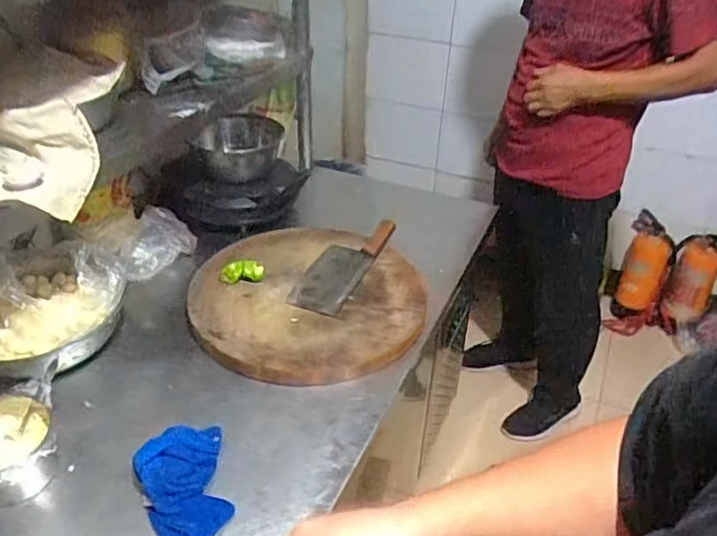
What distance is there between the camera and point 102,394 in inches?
37.90

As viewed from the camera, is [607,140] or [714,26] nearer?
[714,26]

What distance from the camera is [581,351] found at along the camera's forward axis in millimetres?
2077

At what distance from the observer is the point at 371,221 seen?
1540mm

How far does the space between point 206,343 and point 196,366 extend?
4.2cm

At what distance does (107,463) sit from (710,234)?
2.06 metres

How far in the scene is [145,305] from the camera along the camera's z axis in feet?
3.88

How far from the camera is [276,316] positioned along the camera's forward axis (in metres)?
1.08

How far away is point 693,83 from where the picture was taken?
1260mm

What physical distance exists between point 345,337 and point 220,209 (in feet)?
1.78

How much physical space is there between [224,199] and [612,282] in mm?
1527

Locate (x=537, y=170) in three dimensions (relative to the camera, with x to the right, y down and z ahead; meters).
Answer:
(0.424, -0.232, 1.463)

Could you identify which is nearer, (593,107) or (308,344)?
(308,344)

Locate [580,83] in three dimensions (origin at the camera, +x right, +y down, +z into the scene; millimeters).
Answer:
(470, -390, 1309)

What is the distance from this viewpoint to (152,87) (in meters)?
1.29

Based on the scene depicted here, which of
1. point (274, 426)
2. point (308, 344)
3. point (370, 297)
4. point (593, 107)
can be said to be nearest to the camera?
point (274, 426)

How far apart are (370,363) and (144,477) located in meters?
0.38

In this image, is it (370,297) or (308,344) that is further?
(370,297)

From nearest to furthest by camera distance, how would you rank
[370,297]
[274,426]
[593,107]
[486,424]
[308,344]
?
1. [274,426]
2. [308,344]
3. [370,297]
4. [593,107]
5. [486,424]

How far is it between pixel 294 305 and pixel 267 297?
0.187 feet

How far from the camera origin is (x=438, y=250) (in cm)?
144.1

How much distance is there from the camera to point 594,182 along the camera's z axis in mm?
1464

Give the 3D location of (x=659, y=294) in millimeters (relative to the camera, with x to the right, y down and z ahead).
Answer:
(1094, 97, 2263)
